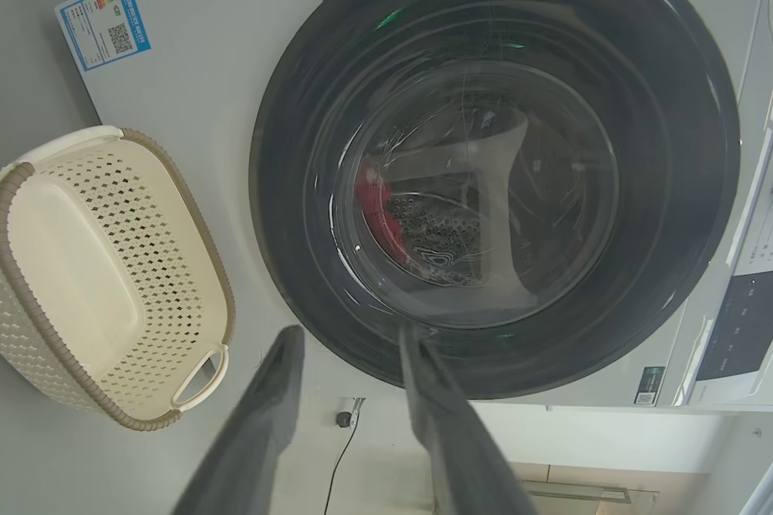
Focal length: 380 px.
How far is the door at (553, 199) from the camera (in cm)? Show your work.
Actual size ≈ 43.0 cm
Edges: (250, 199), (733, 199)
Apparent size = 733 - 250 = 483 px
Depth = focal length * actual size / apparent size = 380 * 43.0 / 483 = 33.8 cm
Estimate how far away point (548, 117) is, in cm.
34.6
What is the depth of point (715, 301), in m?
0.365
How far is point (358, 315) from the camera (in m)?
0.481
